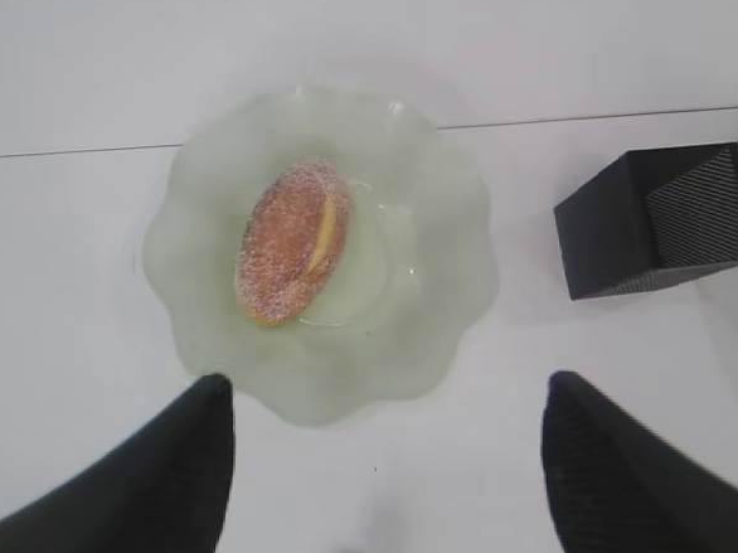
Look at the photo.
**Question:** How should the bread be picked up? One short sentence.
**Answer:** Grip it gently across its narrow sides so it isn't squashed.

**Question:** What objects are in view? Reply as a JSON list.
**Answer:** ["bread roll", "pale green dish", "black box-shaped object", "white table", "gripper fingers"]

**Question:** Of pixel 636,35 and the bread at 291,239, which is a longer way from the camera?
**Answer:** pixel 636,35

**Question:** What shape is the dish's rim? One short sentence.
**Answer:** The rim is roughly round with a wavy, scalloped edge.

